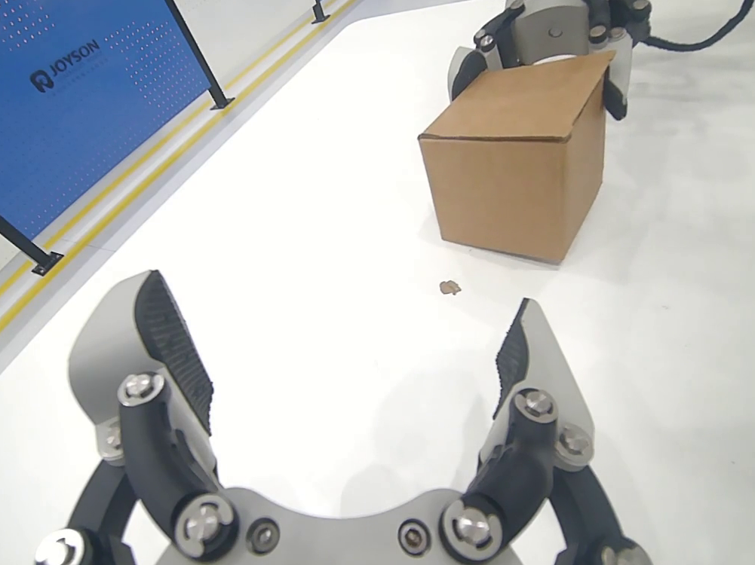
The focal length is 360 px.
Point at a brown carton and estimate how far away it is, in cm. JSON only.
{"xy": [515, 154], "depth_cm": 18.0}
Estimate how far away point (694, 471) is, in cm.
13.7
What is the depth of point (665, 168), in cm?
24.0
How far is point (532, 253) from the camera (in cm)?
21.9
